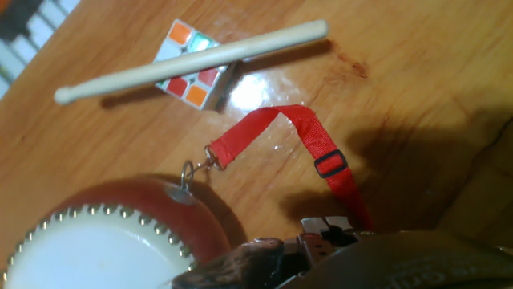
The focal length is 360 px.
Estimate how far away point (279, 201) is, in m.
0.360
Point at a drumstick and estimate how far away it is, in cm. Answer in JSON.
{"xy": [193, 63], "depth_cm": 28.8}
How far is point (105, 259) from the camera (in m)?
0.256
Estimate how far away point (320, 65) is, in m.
0.347
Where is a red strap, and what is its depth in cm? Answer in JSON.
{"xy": [237, 137], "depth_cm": 35.5}
